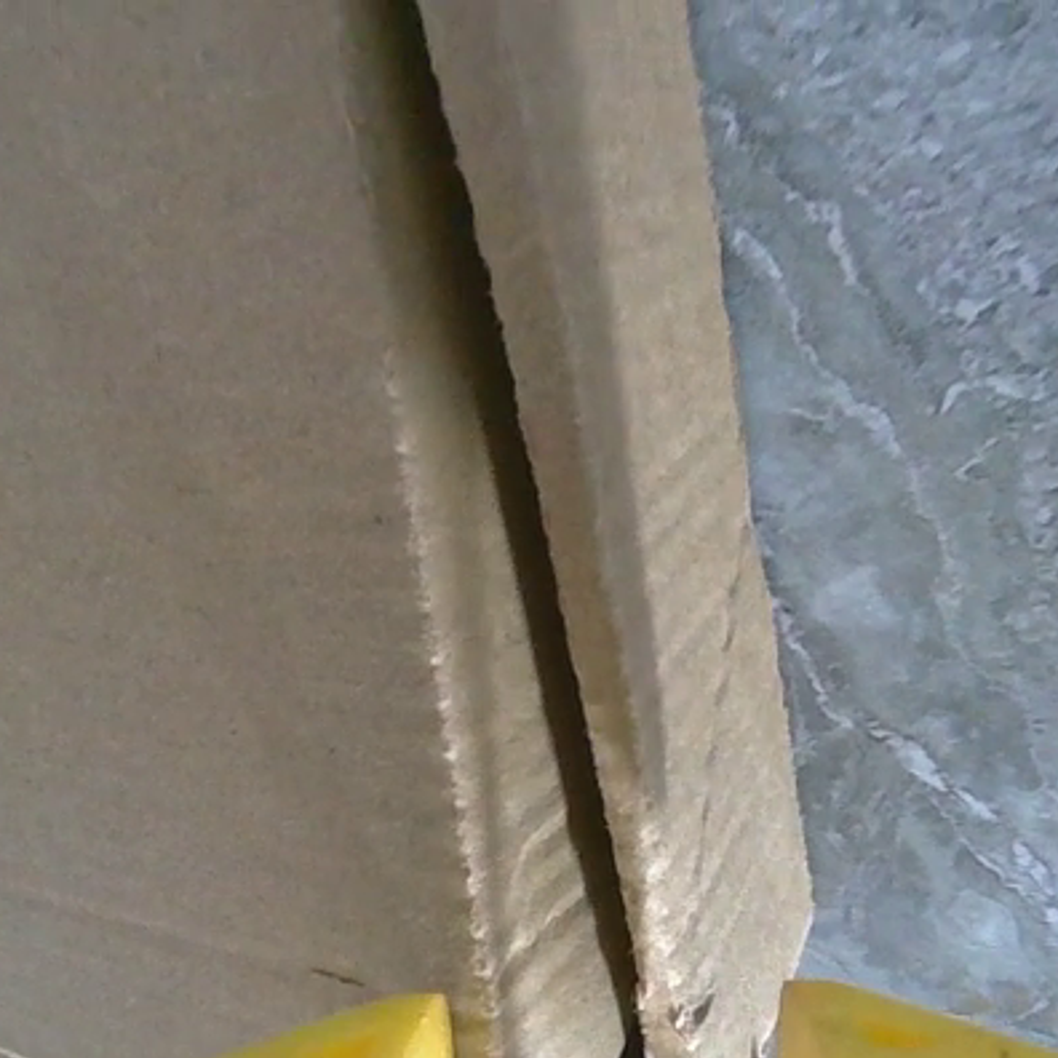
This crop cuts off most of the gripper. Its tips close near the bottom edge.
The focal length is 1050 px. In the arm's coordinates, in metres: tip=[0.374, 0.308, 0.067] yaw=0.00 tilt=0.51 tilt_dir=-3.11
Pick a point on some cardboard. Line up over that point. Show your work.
Cardboard: pixel (698, 655)
Going straight down, the gripper lands at: (802, 768)
Error right in the image ~ -0.004 m
Error up in the image ~ 0.026 m
Image right, in the arm's axes = (cos(yaw), sin(yaw)) = (cos(0.00), sin(0.00)) = (1.000, 0.000)
Image up, in the arm's axes = (-sin(yaw), cos(yaw)) = (0.000, 1.000)
Move = error right * image right + error up * image up = -0.004 * (1.000, 0.000) + 0.026 * (0.000, 1.000) = (-0.004, 0.026) m
Goal = tip + move = (0.374, 0.308) + (-0.004, 0.026) = (0.370, 0.334) m
Length of the move = sqrt((-0.004)**2 + 0.026**2) = 0.026 m
Lined up already (within 0.02 m)? 0.026 >= 0.02, so no
